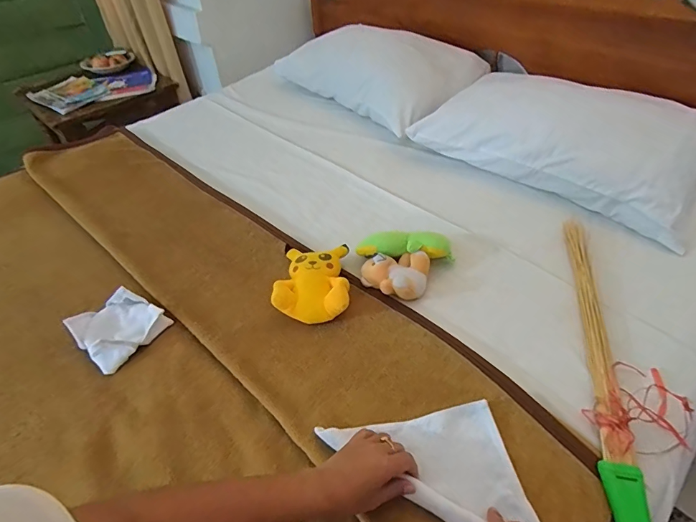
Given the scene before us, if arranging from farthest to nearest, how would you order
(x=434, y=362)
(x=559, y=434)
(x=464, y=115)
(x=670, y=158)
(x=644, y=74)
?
(x=644, y=74) → (x=464, y=115) → (x=670, y=158) → (x=434, y=362) → (x=559, y=434)

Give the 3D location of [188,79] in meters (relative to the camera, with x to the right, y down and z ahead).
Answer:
(-0.664, -0.756, 1.751)

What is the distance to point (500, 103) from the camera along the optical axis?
103.3 centimetres

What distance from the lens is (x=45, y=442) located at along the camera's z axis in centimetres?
61.2

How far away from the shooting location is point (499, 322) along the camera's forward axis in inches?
28.18

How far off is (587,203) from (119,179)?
115.5cm

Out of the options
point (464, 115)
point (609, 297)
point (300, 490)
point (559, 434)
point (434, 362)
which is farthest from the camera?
point (464, 115)

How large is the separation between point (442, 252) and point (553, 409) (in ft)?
1.056

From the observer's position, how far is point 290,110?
4.824 ft

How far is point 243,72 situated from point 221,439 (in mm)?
1616

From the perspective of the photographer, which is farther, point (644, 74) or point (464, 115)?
point (644, 74)

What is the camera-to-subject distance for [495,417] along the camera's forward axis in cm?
58.0

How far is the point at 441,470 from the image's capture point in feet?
1.801

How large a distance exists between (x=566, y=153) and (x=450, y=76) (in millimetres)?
467

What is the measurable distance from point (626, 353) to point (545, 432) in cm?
21.0

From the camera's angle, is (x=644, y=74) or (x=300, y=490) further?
(x=644, y=74)

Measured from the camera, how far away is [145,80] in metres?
1.797

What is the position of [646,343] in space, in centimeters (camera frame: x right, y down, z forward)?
(47.7, 13.1, 67.2)

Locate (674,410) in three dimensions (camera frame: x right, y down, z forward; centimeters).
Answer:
(44.9, 20.6, 57.9)

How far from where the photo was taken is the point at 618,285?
2.494ft

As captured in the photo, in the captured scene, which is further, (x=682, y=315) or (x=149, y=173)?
(x=149, y=173)

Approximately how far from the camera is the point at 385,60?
1292 millimetres

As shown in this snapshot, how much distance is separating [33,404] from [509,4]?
1536 mm
